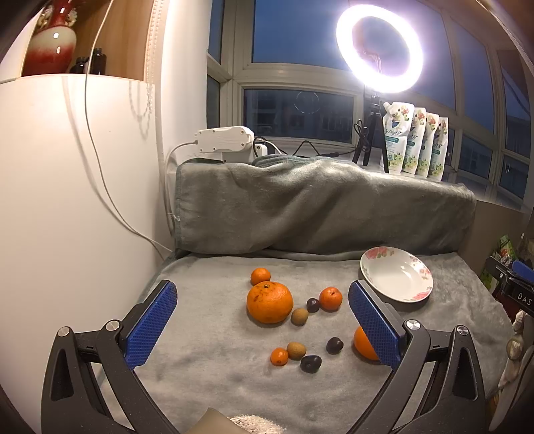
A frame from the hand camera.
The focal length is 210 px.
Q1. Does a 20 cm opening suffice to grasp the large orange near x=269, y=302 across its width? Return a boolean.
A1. True

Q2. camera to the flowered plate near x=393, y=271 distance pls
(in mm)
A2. It's 382 mm away.

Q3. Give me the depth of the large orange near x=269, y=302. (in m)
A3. I'd estimate 0.282 m.

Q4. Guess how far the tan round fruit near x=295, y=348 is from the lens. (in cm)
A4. Approximately 23.5 cm.

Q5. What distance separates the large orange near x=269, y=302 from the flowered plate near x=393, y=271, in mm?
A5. roughly 300 mm

